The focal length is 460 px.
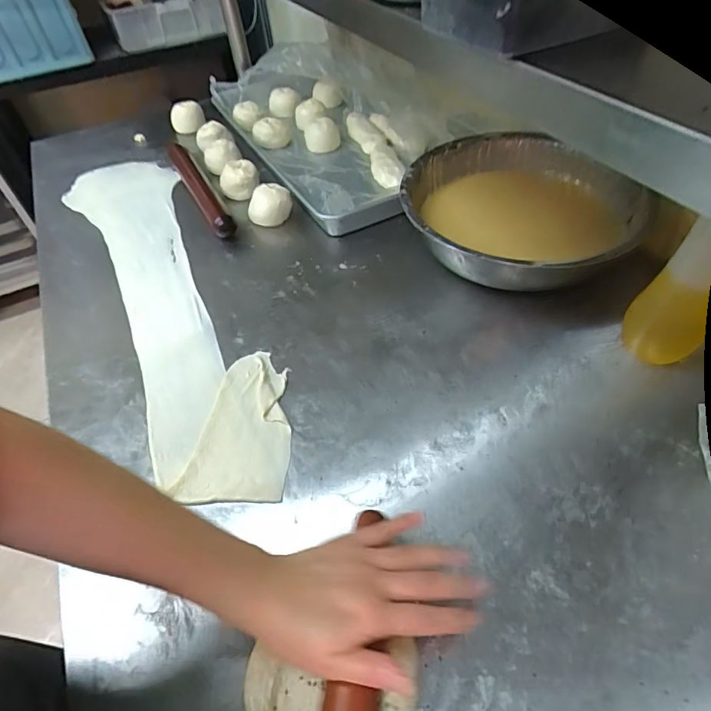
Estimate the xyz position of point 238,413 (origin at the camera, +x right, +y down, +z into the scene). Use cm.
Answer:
(-13.3, 6.6, 51.7)

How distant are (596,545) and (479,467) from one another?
11.8 cm

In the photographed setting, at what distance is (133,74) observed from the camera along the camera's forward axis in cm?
162.8

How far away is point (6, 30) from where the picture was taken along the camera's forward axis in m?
1.541

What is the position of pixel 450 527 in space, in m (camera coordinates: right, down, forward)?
(0.087, 0.157, 0.418)

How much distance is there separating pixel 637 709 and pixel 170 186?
96.7cm

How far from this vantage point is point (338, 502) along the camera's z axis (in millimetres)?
447

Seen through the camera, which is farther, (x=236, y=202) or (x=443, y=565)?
(x=236, y=202)

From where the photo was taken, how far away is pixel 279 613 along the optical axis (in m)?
0.305

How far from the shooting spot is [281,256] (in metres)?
0.702

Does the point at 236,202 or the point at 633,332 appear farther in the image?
the point at 236,202

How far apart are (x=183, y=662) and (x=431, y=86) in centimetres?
78.5

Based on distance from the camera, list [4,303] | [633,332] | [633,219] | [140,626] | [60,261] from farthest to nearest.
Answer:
[4,303]
[60,261]
[633,219]
[633,332]
[140,626]

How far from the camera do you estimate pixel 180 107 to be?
1.002m

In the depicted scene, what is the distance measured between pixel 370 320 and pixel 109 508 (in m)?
0.379

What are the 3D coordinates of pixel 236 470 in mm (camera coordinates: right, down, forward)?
(-124, 119, 474)

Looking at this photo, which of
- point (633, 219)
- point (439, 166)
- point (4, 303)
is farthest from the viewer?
point (4, 303)

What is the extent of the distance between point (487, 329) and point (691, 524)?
11.21 inches

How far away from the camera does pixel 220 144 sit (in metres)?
0.849

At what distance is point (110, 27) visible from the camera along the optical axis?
1803 mm

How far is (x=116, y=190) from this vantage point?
2.887 ft

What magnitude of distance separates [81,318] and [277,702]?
1.785 ft
